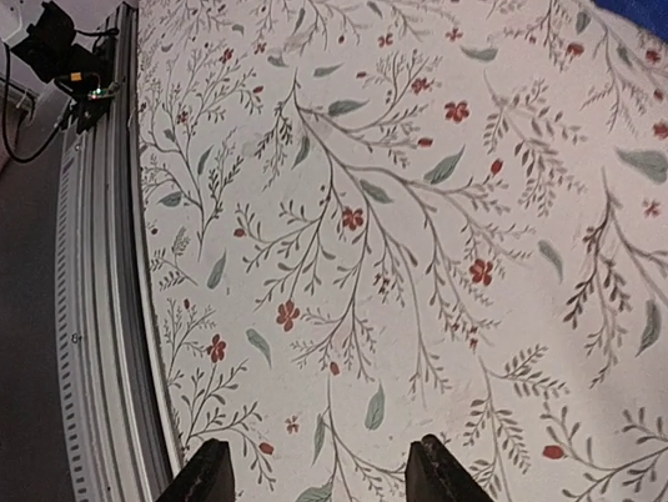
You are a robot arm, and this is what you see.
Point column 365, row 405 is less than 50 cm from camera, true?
yes
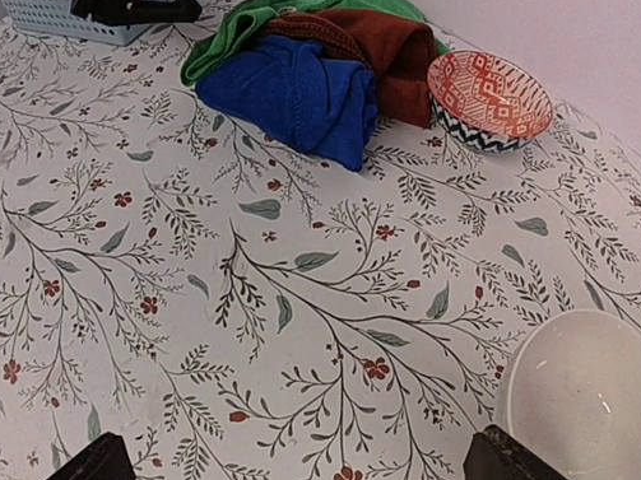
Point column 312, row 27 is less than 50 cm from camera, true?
yes
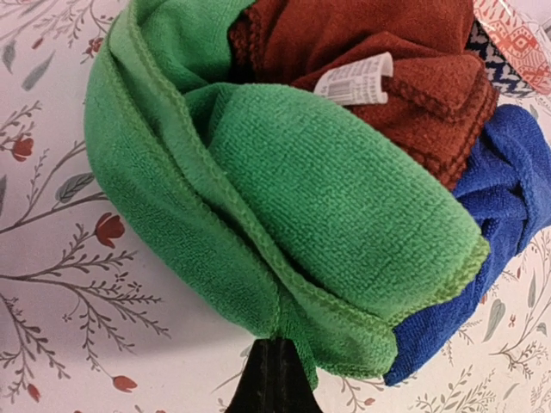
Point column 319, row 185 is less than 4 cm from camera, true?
no
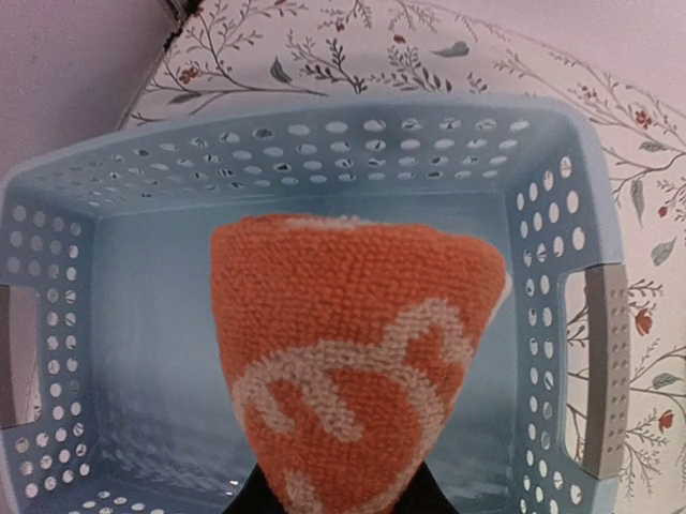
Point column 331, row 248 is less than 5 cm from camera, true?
no
